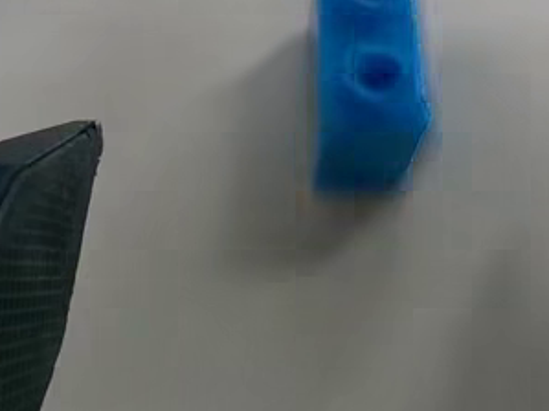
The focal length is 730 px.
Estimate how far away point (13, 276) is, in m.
0.070
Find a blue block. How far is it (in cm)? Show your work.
Pixel: (371, 70)
Edges: (319, 76), (427, 77)
Apparent size = sqrt((427 - 319)^2 + (77 - 76)^2) = 108 px
Real size: about 1.5 cm
Distance from the camera = focal length * real size / apparent size = 730 * 1.5 / 108 = 10.1 cm
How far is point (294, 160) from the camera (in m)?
0.120
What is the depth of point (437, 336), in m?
0.102
